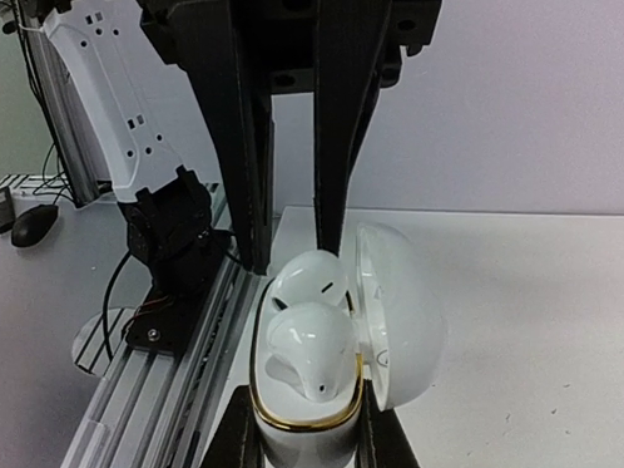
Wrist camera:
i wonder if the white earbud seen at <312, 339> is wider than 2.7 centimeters no
